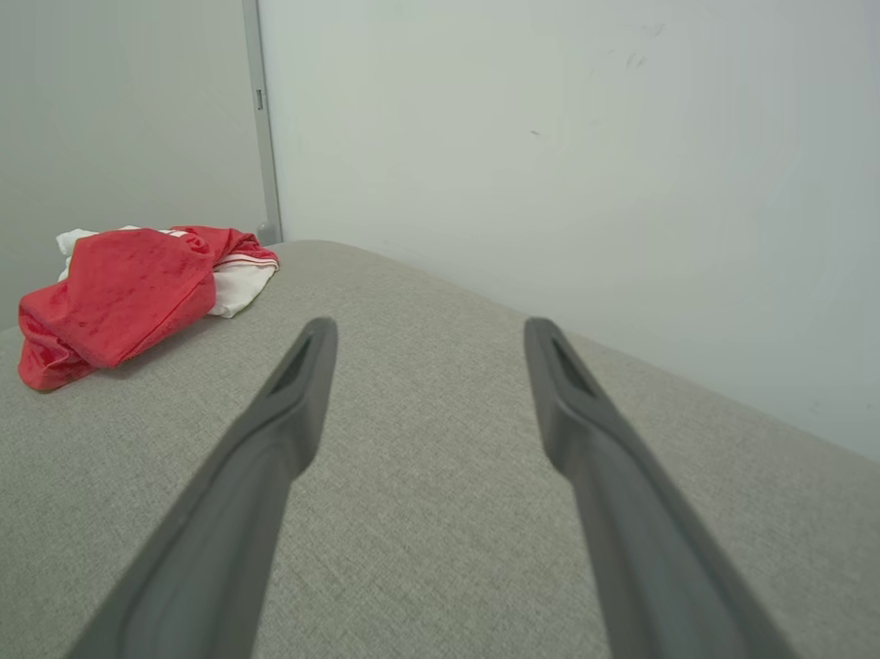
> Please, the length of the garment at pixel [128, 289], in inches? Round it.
10 in
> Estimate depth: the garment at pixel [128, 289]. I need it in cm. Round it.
39 cm
